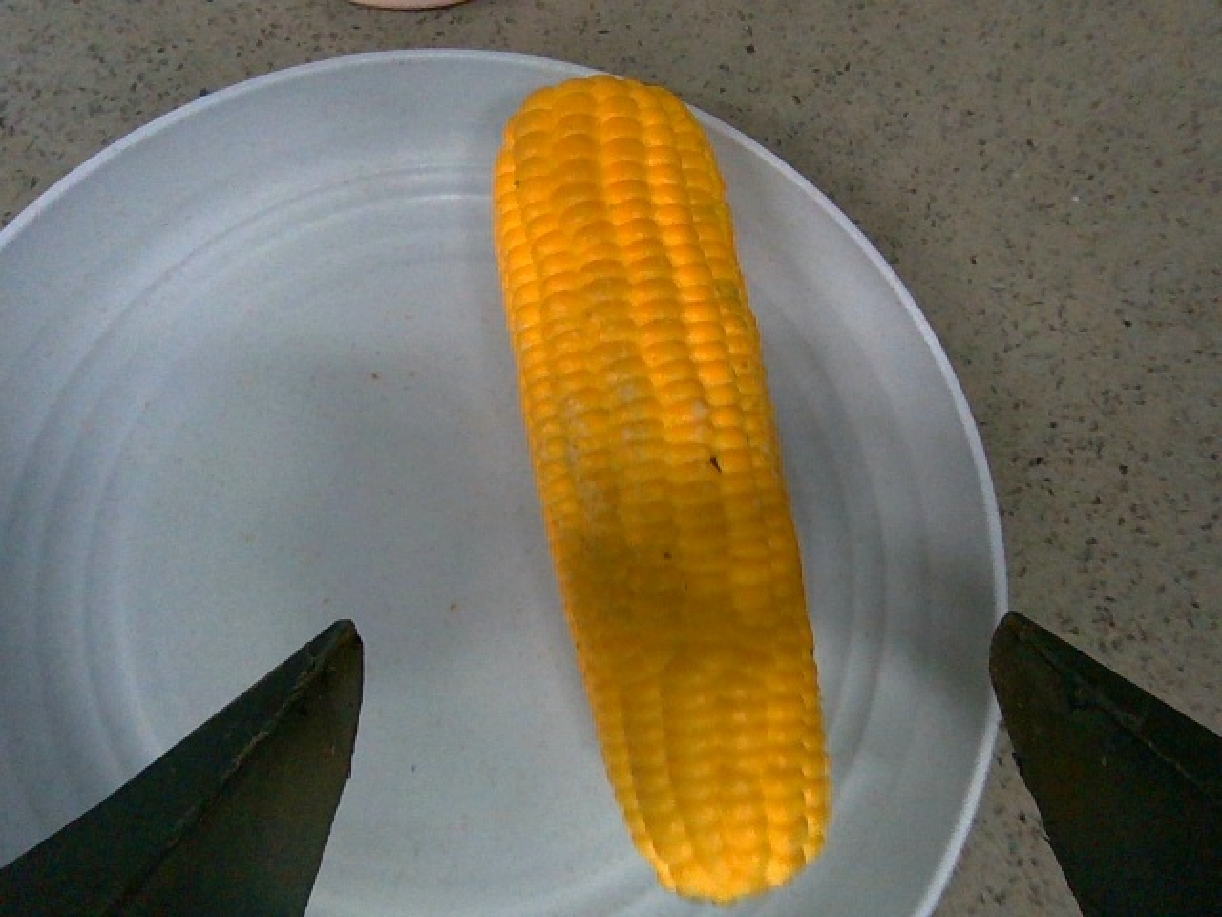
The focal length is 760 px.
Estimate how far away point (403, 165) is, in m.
0.179
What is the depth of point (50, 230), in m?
0.154
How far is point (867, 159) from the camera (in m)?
0.208
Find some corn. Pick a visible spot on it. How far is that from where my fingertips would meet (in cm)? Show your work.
Where the fingertips would meet: pixel (671, 638), depth ~ 10.0 cm
Corn: pixel (646, 409), depth ~ 13.2 cm
Ahead = object depth - fingertip depth = 13.2 - 10.0 = 3.2 cm
Right of the fingertips ~ -0.2 cm
Down from the fingertips ~ -3.2 cm
Total distance = sqrt(ahead**2 + right**2 + down**2) = sqrt(3.2**2 + (-0.2)**2 + (-3.2)**2) = 4.5 cm
